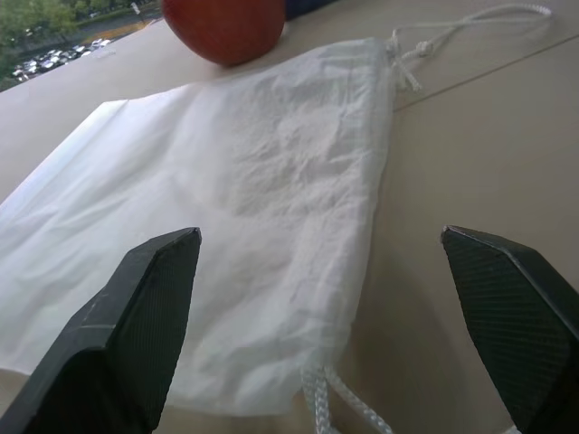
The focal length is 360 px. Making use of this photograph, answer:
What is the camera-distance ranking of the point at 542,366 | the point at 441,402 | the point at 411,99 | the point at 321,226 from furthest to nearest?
the point at 411,99 > the point at 321,226 > the point at 441,402 > the point at 542,366

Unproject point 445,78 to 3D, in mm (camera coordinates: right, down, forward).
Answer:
(82, -73, 184)

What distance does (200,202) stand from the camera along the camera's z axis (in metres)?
0.168

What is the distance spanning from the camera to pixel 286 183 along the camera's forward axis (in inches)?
6.12

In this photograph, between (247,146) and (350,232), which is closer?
(350,232)

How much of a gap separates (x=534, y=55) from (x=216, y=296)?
188mm

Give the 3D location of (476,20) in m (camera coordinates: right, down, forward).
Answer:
(0.114, -0.120, 0.212)

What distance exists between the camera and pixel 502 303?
7.2 centimetres

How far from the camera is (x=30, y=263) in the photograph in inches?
6.80

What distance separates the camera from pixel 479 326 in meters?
0.081

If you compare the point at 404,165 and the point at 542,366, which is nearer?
the point at 542,366

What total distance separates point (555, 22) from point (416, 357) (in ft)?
0.647

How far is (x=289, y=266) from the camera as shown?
0.122 meters

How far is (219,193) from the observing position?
168 millimetres

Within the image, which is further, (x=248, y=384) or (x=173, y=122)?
(x=173, y=122)

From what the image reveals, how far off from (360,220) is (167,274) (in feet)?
0.229

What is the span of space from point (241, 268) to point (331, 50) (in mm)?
148

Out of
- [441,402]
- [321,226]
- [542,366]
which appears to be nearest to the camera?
[542,366]

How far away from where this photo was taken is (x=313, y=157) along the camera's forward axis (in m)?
0.158

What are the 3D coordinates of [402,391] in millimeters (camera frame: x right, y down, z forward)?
(30, 46, 92)

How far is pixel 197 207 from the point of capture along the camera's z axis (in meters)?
0.165

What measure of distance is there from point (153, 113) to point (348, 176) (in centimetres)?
16.9
